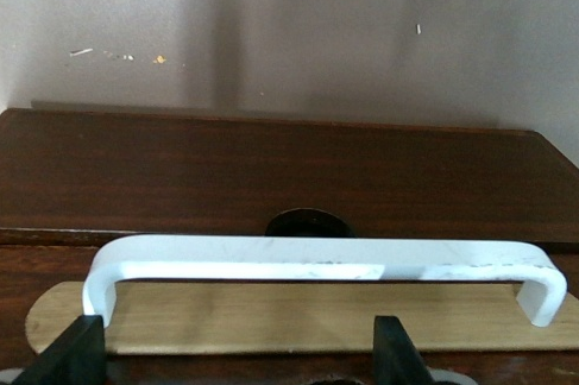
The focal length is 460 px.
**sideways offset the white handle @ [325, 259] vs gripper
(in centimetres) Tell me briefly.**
About 2.9 centimetres to the right, I think.

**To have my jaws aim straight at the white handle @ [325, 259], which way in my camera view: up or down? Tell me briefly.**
Go up.

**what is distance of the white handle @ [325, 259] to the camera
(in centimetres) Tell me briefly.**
About 14.6 centimetres.

